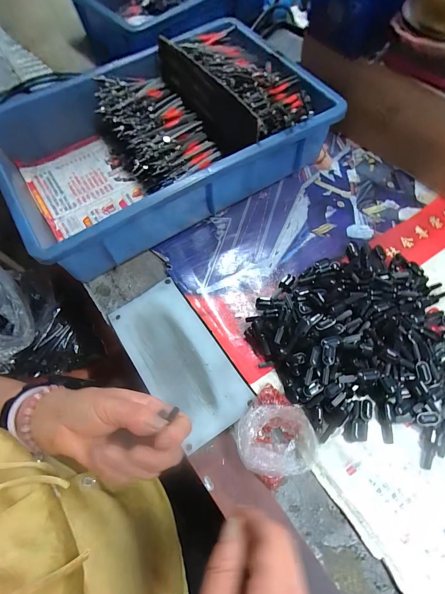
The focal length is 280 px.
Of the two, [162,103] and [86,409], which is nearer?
[86,409]

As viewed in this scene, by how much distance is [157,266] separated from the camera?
40.8 centimetres

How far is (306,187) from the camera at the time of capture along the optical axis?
18.08 inches

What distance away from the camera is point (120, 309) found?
1.200ft

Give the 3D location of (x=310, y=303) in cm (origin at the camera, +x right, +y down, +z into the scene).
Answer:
(10.3, 1.4, 33.2)

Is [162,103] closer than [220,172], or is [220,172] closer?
[220,172]

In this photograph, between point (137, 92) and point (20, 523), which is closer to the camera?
point (20, 523)

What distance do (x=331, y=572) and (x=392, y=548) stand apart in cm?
6.0

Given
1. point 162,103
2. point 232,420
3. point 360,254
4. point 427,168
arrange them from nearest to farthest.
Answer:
point 232,420 → point 360,254 → point 427,168 → point 162,103

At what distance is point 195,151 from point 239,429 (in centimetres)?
37.8

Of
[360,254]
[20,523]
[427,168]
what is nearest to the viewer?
[20,523]

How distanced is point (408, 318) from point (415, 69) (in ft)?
0.99

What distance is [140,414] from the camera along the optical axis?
21.0 centimetres

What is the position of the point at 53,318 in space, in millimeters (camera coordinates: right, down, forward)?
(-304, 51, 526)

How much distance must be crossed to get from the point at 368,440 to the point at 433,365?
109 millimetres

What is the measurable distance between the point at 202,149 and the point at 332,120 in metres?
0.18

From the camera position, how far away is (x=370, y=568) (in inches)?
8.41

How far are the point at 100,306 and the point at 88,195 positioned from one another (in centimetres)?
19.8

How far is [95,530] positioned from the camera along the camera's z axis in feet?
0.81

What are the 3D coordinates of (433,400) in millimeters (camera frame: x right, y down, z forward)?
(226, 115, 280)

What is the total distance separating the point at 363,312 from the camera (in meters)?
0.31

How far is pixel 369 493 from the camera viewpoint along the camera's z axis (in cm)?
24.3

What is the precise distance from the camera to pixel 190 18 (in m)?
0.59
